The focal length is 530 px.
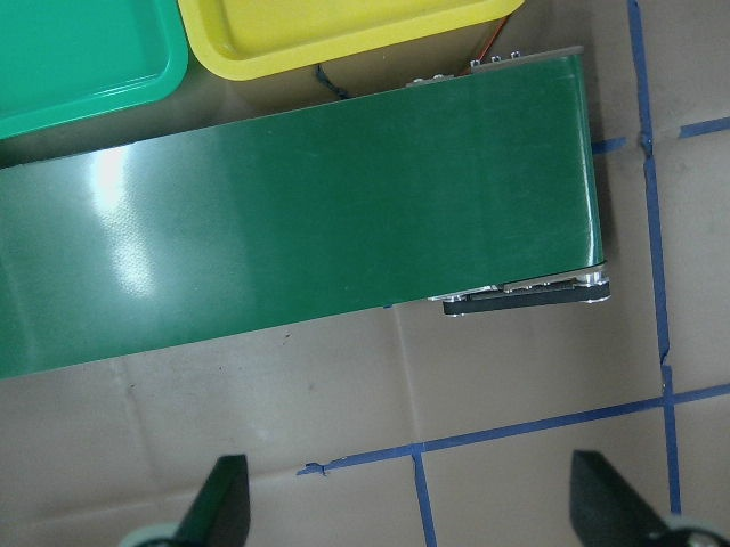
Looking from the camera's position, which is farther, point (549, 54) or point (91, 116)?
point (91, 116)

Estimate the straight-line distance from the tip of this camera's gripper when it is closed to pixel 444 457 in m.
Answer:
0.356

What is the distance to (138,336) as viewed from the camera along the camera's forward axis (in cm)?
38.6

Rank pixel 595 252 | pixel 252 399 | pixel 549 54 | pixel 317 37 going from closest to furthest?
pixel 549 54, pixel 595 252, pixel 317 37, pixel 252 399

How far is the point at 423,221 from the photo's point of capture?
1.238 feet

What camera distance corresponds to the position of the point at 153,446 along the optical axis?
0.481 metres

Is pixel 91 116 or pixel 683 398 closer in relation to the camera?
pixel 91 116

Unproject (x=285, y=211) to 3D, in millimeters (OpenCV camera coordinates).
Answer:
(-61, -42, 374)

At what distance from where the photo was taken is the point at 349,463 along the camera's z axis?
49.0 cm

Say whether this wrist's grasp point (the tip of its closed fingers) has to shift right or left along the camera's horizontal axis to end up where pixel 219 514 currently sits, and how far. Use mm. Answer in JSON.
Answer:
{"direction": "left", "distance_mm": 45}

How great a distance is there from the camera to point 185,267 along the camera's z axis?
1.242 feet

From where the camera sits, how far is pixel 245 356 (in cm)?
46.7

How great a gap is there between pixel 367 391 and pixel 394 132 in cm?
23.5

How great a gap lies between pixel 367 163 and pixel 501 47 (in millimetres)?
159

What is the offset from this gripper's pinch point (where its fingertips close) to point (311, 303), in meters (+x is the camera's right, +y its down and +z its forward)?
(-0.055, -0.035, 0.227)

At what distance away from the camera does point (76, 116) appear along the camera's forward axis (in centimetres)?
39.7

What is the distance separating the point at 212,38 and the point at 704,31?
39.1 cm

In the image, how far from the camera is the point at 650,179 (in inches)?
17.59

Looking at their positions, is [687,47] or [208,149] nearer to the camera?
[208,149]

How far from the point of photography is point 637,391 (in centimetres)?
48.5

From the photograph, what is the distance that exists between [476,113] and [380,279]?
0.441ft

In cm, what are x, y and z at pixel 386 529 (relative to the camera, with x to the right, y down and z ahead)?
(1.4, 24.9, 50.5)

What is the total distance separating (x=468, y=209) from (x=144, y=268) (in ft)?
0.773

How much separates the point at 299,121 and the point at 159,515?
0.390 metres

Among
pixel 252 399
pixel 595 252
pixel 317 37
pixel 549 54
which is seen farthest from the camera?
pixel 252 399

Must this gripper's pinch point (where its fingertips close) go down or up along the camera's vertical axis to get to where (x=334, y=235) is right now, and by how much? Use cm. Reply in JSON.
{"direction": "up", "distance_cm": 8.5}

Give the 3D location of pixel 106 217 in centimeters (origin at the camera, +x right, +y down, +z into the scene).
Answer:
(-18.6, -3.7, 37.0)
